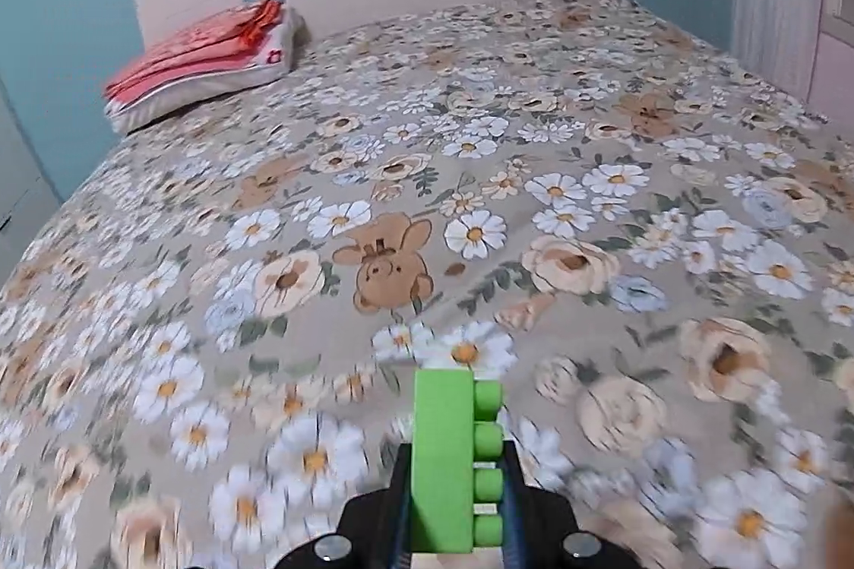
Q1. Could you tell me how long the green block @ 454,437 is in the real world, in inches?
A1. 1.7

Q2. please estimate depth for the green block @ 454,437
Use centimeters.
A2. 10.4

